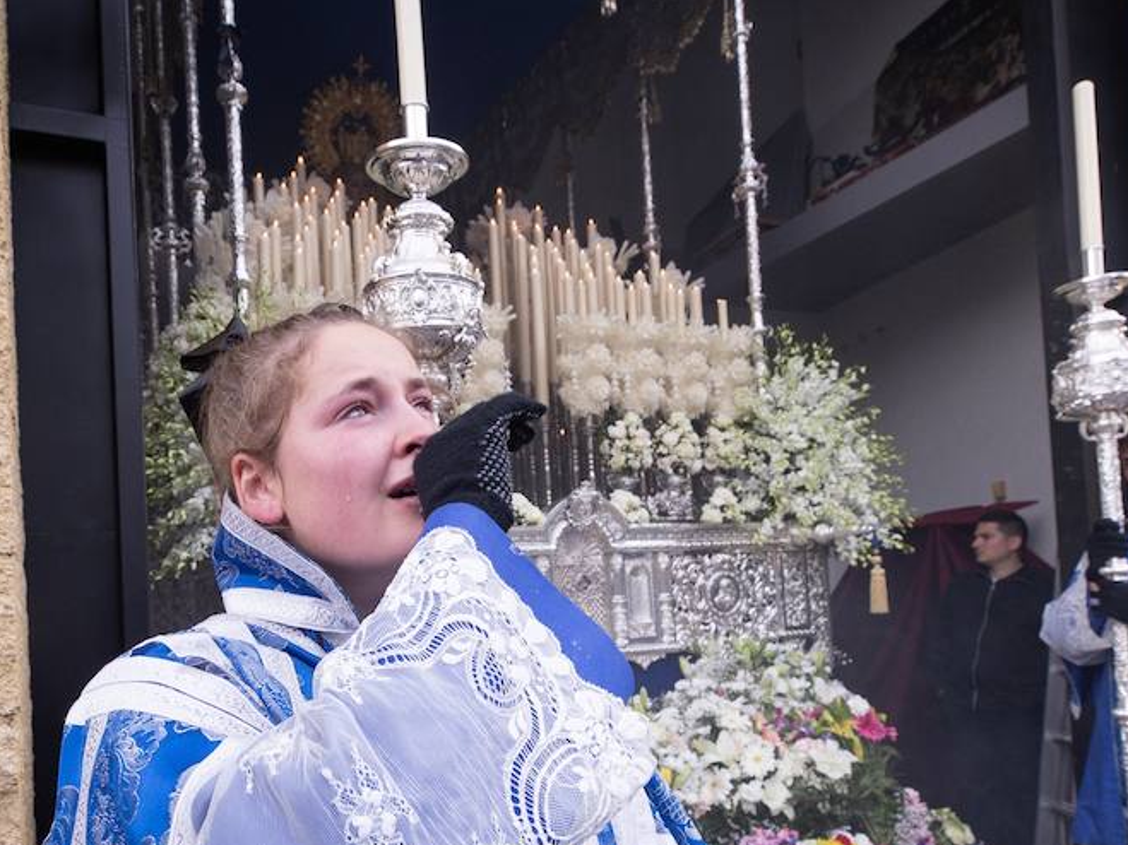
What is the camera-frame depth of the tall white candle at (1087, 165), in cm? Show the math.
Edges: (1083, 80), (1093, 272)
Real size parallel to the image plane: about 40.6 cm
Apparent size = sqrt((1093 - 1083)^2 + (272 - 80)^2) = 192 px
Focal length: about 1030 px
Distance = focal length * real size / apparent size = 1030 * 40.6 / 192 = 217.8 cm
